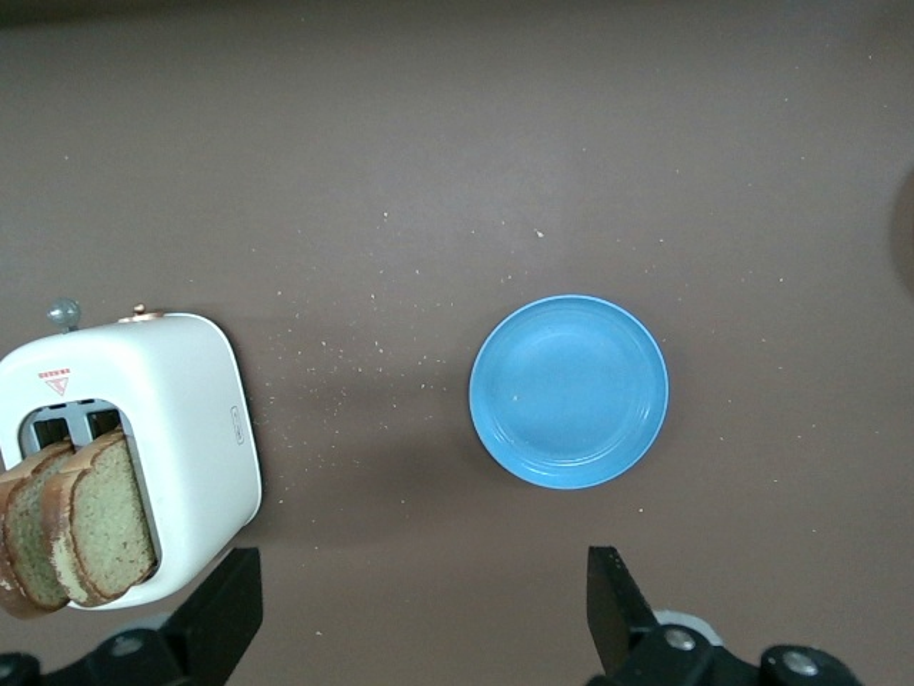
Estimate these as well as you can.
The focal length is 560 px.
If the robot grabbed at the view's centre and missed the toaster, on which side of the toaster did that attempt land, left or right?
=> right
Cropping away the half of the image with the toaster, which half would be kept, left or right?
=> right
